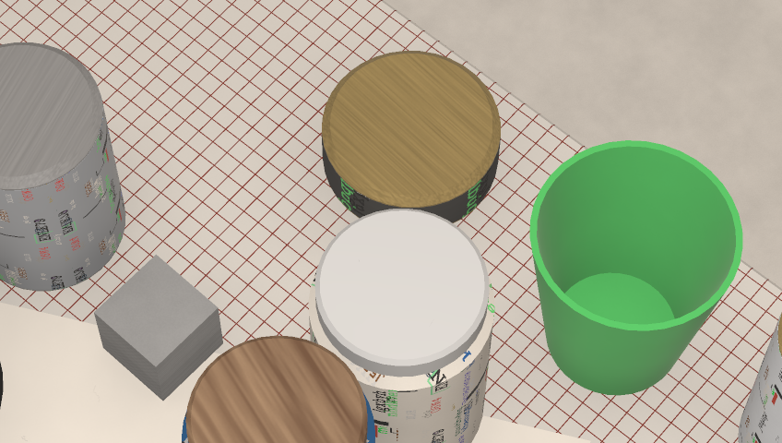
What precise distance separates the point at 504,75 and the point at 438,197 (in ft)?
3.011

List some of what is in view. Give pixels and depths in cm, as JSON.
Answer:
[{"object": "cup", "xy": [630, 260], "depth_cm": 105.1}, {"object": "cube", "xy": [159, 327], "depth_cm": 100.8}]

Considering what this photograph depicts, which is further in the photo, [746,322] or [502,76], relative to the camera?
[502,76]

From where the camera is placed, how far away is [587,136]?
192.6cm

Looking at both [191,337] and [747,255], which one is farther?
[747,255]

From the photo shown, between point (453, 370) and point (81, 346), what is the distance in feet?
0.690

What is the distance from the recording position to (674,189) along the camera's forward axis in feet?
3.267

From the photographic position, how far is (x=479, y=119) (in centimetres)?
106.3

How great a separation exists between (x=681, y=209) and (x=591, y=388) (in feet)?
0.312

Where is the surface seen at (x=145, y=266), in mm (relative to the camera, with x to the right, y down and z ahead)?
(-112, 20, 1021)

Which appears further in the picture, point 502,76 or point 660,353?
point 502,76

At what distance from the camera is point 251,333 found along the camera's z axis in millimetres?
1050

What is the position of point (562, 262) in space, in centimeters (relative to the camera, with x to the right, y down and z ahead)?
(7.9, 1.9, 103.3)

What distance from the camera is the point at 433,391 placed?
0.926m

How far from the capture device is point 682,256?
3.356 ft

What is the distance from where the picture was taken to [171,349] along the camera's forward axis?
1.003 meters

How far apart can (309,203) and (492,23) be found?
3.019 feet

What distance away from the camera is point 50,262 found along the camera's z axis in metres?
1.029
